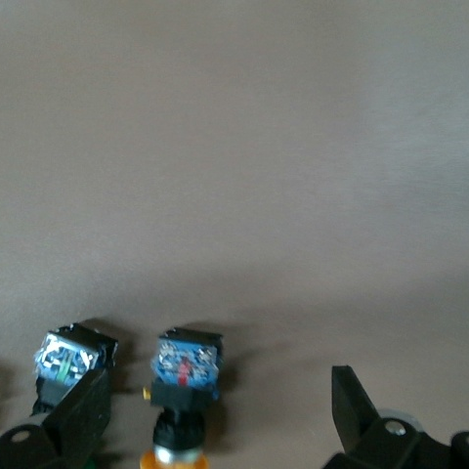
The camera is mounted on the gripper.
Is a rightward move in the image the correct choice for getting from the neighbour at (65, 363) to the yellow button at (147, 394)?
Yes
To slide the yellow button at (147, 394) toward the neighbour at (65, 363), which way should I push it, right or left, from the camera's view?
Left
